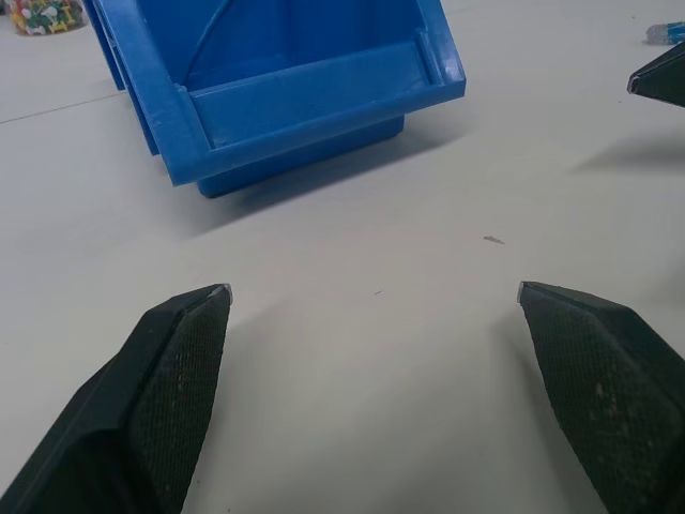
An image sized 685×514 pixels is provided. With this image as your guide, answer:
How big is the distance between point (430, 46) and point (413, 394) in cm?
13.3

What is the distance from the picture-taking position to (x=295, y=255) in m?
0.144

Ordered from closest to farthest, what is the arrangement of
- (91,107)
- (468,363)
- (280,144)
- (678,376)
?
1. (678,376)
2. (468,363)
3. (280,144)
4. (91,107)

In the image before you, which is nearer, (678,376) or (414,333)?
(678,376)

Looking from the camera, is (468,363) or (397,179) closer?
(468,363)

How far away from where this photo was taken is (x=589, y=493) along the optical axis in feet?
0.277

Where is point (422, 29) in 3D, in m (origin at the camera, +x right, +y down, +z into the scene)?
(0.032, -0.090, 0.165)

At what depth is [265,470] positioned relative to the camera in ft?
0.296

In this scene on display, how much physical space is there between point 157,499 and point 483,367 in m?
0.078

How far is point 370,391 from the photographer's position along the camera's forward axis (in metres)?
0.104

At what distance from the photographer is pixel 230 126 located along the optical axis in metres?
0.141

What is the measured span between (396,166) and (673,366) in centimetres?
13.5

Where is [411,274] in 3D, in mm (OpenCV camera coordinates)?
(22, 5, 133)

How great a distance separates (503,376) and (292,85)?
117mm

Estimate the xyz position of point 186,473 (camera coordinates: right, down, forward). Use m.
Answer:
(-0.027, 0.038, 0.073)

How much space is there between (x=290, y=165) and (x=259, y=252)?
0.166 ft

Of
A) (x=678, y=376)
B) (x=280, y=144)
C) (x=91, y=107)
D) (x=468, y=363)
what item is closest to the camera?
(x=678, y=376)

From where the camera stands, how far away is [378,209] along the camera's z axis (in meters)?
0.161

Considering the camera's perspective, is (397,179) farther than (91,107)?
No

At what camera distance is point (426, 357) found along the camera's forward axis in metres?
0.111

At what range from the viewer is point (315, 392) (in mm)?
104

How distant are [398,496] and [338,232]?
0.290ft

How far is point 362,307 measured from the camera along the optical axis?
124 mm
